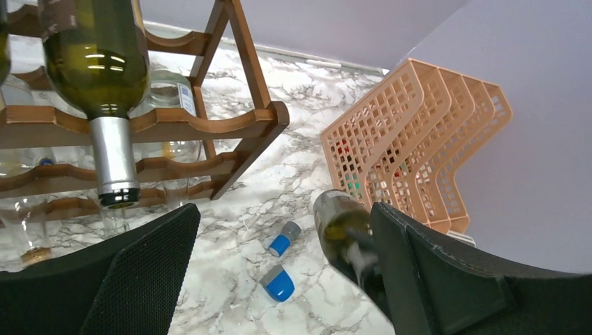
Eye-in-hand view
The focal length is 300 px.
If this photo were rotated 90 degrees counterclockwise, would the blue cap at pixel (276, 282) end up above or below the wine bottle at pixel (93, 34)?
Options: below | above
above

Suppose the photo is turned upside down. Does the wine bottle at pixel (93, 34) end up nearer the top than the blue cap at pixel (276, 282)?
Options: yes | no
no

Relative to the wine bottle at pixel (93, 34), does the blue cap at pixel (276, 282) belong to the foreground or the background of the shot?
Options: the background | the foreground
the background

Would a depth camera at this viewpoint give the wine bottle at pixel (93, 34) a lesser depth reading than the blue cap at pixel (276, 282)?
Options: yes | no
yes

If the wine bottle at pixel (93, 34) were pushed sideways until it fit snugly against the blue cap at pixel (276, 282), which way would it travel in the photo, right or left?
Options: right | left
right

